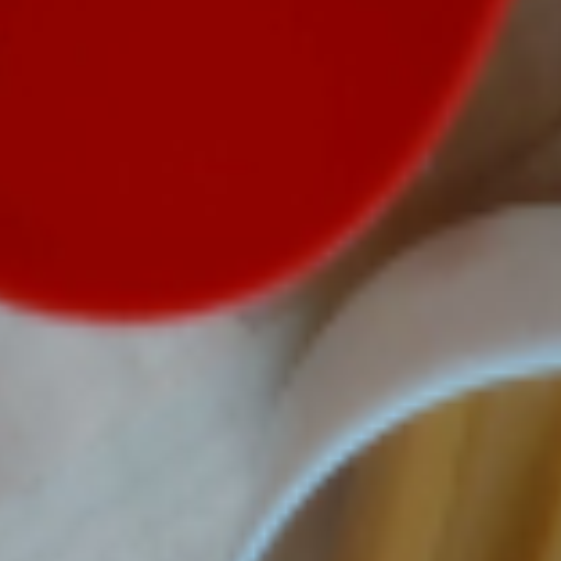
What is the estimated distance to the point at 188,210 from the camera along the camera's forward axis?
0.410ft

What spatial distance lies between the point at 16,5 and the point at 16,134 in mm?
14

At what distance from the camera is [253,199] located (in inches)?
4.85

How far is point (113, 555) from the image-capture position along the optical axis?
0.801 ft

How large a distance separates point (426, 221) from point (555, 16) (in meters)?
0.032

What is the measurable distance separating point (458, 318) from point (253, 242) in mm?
58

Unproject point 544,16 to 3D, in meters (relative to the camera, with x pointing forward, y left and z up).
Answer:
(0.196, -0.039, 0.029)

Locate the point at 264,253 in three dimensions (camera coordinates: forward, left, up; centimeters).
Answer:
(11.9, 0.1, 0.2)

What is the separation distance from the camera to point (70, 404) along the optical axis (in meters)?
0.230

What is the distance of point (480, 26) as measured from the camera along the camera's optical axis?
0.109 metres

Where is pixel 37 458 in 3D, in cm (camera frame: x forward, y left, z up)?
(23.6, 4.2, -2.3)

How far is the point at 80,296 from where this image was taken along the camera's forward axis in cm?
12.0

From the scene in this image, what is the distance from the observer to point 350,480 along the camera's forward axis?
0.726 ft

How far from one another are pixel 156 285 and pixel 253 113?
0.017 metres

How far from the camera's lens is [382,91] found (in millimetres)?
118

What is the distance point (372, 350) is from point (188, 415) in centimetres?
5.9

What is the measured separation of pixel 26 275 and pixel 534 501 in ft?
0.330

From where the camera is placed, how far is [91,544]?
24.3 cm
